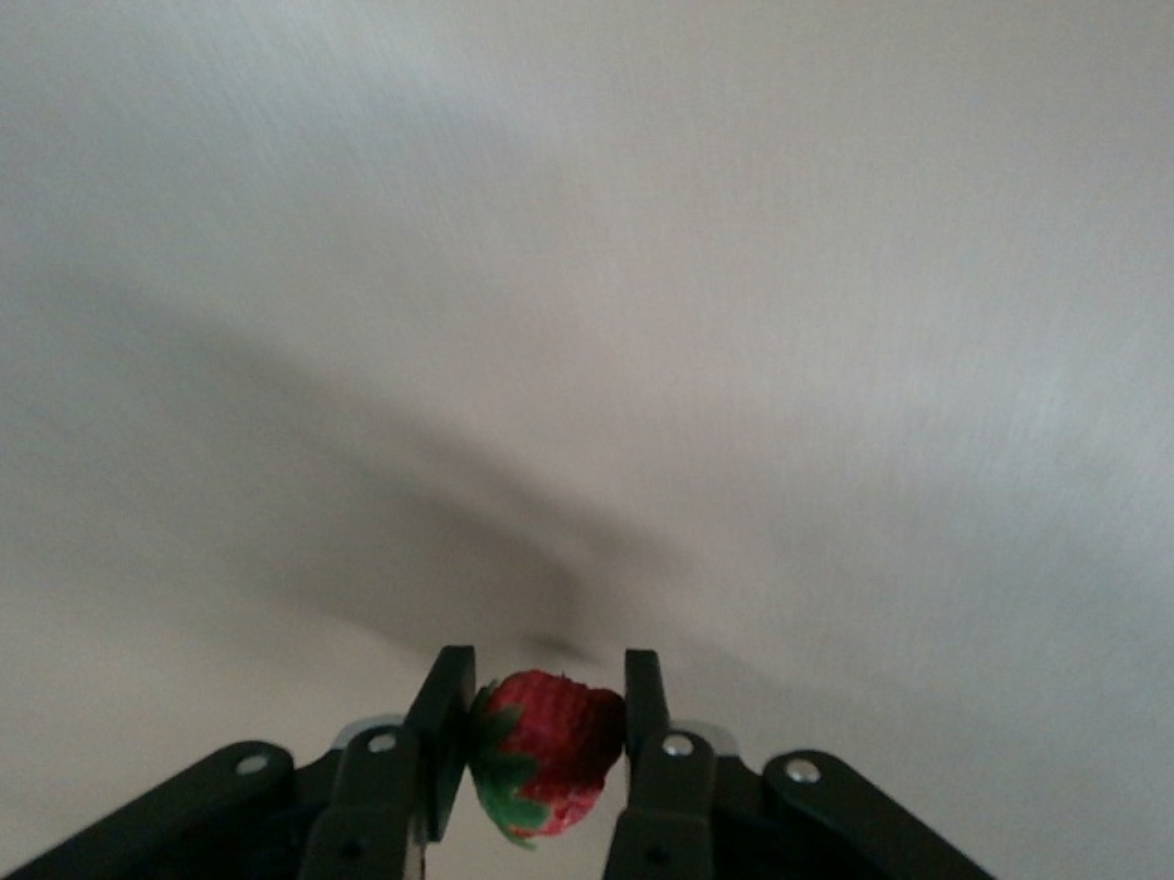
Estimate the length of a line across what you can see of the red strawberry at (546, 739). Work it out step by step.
Physical size ~ 3.0 cm
Opposite edges: (546, 673), (546, 835)
Size in pixels = 835 - 673 = 162 px
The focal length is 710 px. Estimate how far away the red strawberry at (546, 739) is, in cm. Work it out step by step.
Distance from the camera = focal length * physical size / size in pixels = 710 * 3.0 / 162 = 13.1 cm
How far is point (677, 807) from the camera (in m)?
0.097
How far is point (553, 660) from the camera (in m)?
0.179
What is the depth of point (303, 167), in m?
0.158
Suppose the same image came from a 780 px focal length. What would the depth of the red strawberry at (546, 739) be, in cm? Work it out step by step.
Distance from the camera = focal length * physical size / size in pixels = 780 * 3.0 / 162 = 14.4 cm
